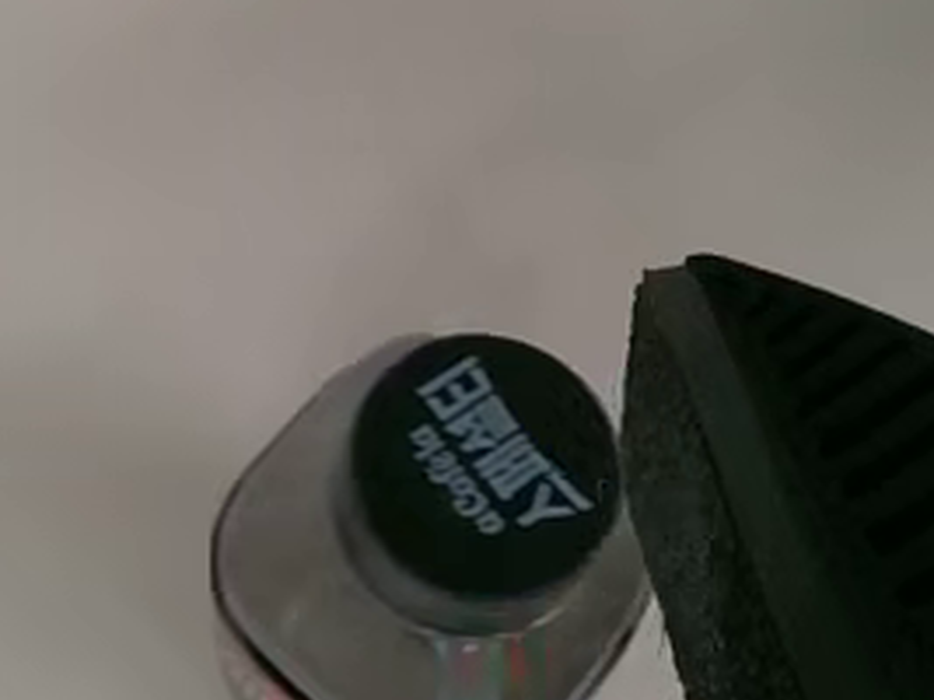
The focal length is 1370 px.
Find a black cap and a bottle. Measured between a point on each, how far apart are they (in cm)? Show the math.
Black cap: at (480, 442), depth ≈ 18.8 cm
Bottle: at (428, 558), depth ≈ 18.0 cm
Gap in the image plane ≈ 1.6 cm
Depth gap = 18.8 − 18.0 = 0.8 cm
Straight-line distance = √(gap in the image plane² + depth gap²) = √(1.6² + 0.8²) = 1.8 cm
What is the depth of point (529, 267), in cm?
38.3
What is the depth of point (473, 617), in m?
0.18
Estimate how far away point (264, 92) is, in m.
0.41
